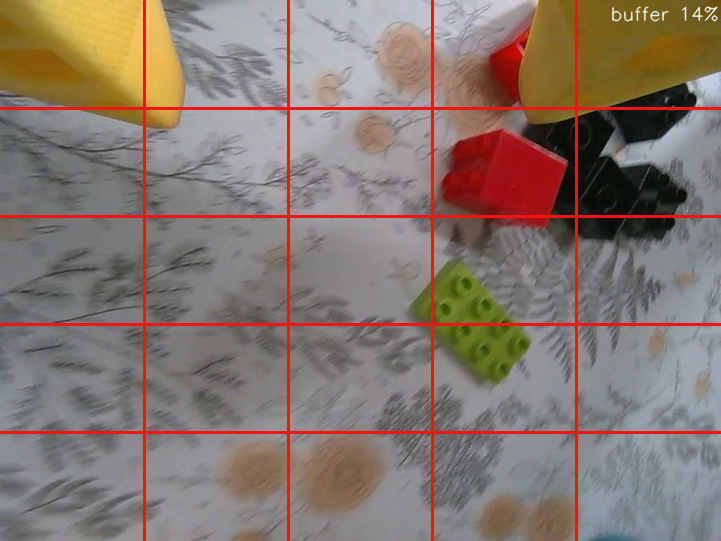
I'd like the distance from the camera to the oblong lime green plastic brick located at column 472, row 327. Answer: approximately 212 mm
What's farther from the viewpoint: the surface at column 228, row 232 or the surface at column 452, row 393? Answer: the surface at column 452, row 393
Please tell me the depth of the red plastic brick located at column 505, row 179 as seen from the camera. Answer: approximately 187 mm
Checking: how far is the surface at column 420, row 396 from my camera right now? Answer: approximately 223 mm
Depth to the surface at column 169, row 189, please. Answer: approximately 174 mm
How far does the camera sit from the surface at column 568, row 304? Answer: approximately 248 mm
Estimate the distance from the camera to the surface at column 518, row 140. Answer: approximately 186 mm
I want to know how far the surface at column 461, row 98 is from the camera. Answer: approximately 210 mm
